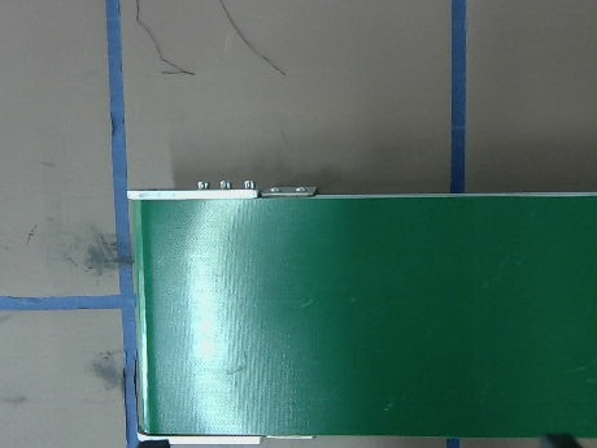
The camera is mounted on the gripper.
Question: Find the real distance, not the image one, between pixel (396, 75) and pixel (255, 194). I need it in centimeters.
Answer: roughly 14.0 cm

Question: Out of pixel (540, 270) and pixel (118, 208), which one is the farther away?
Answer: pixel (118, 208)

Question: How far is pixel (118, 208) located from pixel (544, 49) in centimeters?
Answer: roughly 32.1 cm

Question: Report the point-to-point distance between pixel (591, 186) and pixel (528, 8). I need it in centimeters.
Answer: roughly 13.0 cm

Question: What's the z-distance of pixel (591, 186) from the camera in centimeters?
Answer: roughly 41.9 cm

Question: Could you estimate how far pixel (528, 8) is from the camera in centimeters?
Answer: roughly 41.1 cm

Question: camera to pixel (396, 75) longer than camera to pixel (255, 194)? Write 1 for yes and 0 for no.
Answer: 1

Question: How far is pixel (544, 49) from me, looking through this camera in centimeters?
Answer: roughly 41.2 cm

